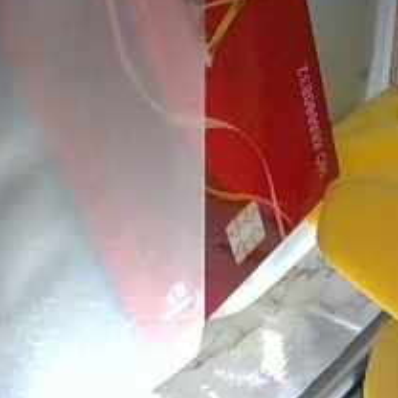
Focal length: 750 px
Q: Estimate the distance between the camera and the point at 21,48. (in inches) Roughly is fine. Tell me briefly.
A: 3 inches, roughly.
Q: Which has the lower depth value, the red card at 247,14 or the point at 293,245? Tell me briefly.
A: Looks like the red card at 247,14.
Q: Range to the point at 127,109 (inches)? Roughly is fine. Tell me briefly.
A: Approximately 4 inches.
Q: camera to the point at 228,0 distance pls
(in inches) Roughly is fine. Tell me briefly.
A: Close to 4 inches.
Q: What is the depth value of the point at 335,393 (inches)? Roughly is fine. Answer in a sentence.
A: The depth is 10 inches.
Q: Distance from camera to the point at 272,372 minus distance to the point at 83,83: what is it (inches)? Roughly is fine. Answer in a sentence.
A: I'd say 4 inches.
